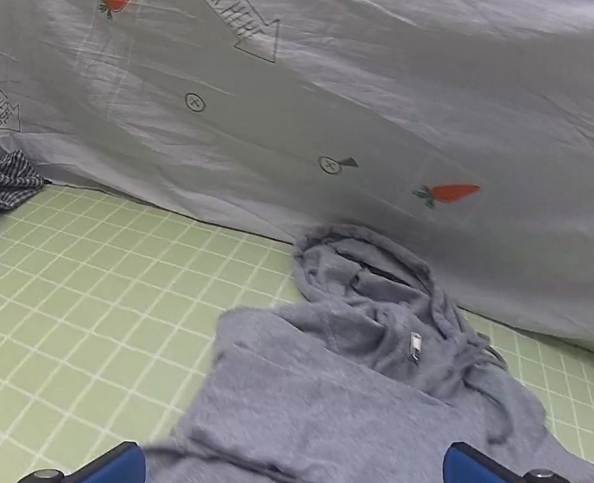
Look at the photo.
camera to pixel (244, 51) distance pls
The range from the camera to pixel (244, 51) is 18.7in.
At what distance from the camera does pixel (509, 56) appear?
Along the camera's viewing axis, pixel (509, 56) is 15.1in out.
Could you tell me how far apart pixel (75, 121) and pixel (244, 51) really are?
A string stretched from pixel (75, 121) to pixel (244, 51) would measure 12.0in.
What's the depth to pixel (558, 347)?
The camera's distance to pixel (558, 347) comes out to 21.2in.
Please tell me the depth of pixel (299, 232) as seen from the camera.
The scene depth at pixel (299, 232) is 23.6in.
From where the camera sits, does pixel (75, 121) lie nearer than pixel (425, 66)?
no
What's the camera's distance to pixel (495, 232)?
The camera sees pixel (495, 232) at a depth of 19.6in.
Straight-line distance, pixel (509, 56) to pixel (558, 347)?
Pixel (558, 347) lies at a distance from pixel (509, 56) of about 15.3in.
